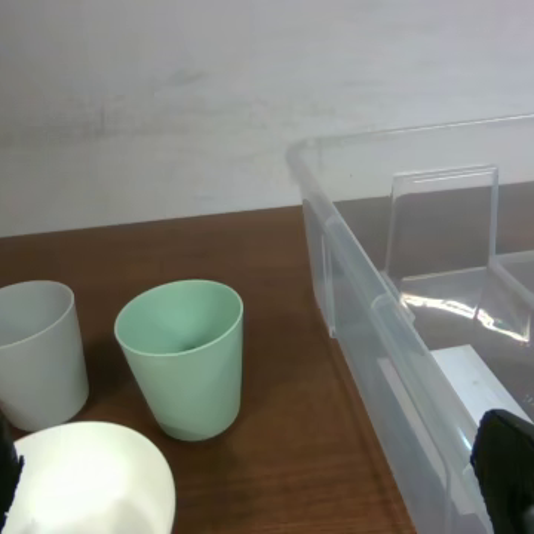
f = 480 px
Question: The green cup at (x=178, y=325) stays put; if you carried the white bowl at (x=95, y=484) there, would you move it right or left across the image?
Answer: right

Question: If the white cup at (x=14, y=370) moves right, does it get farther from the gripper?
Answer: No

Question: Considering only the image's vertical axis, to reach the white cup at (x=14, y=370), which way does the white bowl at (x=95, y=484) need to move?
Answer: up

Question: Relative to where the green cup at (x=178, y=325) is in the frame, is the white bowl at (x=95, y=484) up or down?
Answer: down

